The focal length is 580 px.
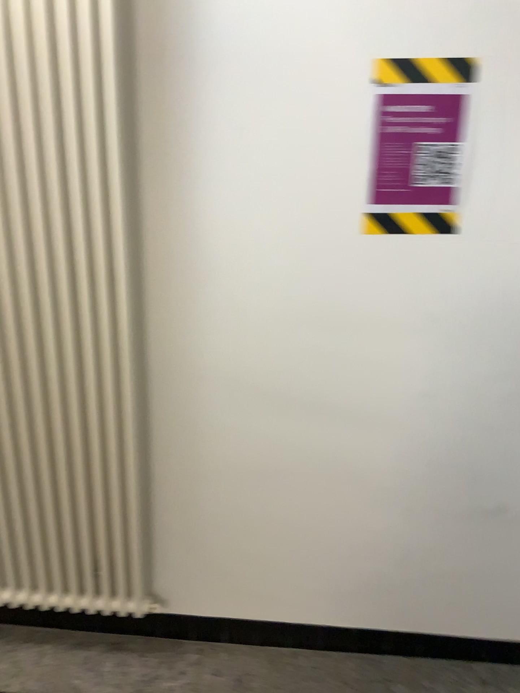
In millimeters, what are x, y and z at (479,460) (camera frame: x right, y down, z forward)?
(599, 330, 1572)

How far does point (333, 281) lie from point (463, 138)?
0.43 metres

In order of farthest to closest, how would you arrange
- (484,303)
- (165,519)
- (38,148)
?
(165,519) → (484,303) → (38,148)

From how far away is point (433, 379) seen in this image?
1.50 metres

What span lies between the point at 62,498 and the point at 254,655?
75 centimetres

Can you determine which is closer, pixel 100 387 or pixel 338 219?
pixel 338 219

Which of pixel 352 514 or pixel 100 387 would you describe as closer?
pixel 100 387

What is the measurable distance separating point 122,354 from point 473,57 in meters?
1.06

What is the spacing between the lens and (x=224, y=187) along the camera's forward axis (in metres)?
1.36

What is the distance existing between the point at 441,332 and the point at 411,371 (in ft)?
0.40

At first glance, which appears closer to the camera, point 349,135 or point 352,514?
point 349,135

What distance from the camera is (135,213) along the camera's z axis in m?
1.39

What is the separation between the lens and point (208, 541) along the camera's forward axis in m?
1.70

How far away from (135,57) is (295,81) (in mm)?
356

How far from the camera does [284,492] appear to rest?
1.63 meters

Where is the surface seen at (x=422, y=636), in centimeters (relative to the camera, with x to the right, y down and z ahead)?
(50, 90, 176)

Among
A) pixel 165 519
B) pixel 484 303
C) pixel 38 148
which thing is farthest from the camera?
pixel 165 519

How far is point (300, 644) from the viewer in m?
1.76

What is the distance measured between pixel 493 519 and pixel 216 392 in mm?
862

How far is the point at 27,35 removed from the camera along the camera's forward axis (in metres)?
1.19

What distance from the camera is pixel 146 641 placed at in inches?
69.5

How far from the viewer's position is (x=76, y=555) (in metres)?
1.65

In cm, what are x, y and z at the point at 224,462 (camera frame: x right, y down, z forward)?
(-10, 35, 161)
